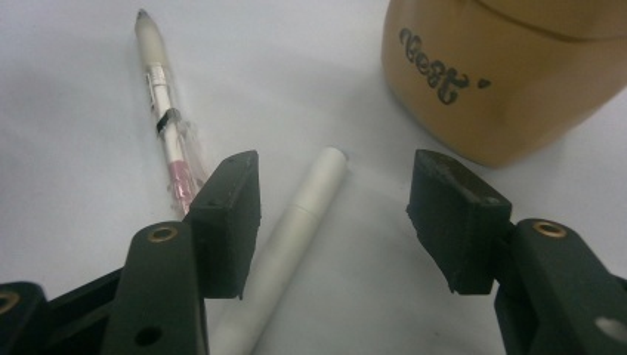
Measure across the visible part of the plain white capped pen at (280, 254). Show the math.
Physical size ≈ 1.2 cm
Edge pixels: (267, 247), (297, 265)
Size in pixels = √((297 - 267)² + (265 - 247)²) = 35 px
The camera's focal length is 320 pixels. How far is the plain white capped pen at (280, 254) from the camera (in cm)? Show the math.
Distance = focal length · physical size / size in pixels = 320 · 1.2 / 35 = 11.0 cm
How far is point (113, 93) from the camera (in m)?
0.158
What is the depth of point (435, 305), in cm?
10.1
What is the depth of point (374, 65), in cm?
15.3
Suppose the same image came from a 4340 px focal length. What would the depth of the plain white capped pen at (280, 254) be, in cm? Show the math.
Distance = focal length · physical size / size in pixels = 4340 · 1.2 / 35 = 148.8 cm
